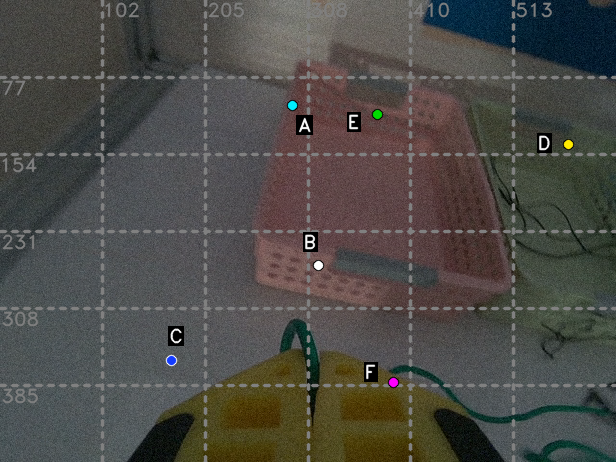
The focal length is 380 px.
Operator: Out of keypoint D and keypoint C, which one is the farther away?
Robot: Keypoint D
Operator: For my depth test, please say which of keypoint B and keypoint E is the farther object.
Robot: Keypoint E
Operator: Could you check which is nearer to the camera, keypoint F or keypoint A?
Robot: Keypoint F
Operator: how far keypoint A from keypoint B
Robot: 8.3 inches
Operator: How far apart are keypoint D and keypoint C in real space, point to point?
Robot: 21.6 inches
